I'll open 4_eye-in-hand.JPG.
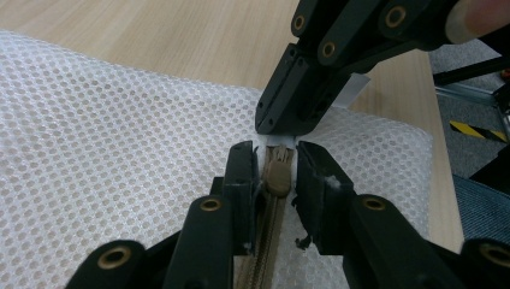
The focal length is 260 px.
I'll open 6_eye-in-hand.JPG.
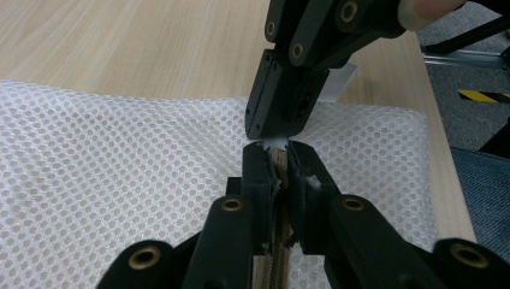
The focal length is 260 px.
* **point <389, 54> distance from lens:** 163mm.
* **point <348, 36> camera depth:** 75mm.
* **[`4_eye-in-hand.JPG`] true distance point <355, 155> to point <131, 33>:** 144mm.
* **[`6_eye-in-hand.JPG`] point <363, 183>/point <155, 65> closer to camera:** Point <363, 183>.
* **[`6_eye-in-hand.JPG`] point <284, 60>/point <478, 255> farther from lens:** Point <284, 60>.
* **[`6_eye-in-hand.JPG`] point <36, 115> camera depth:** 129mm.
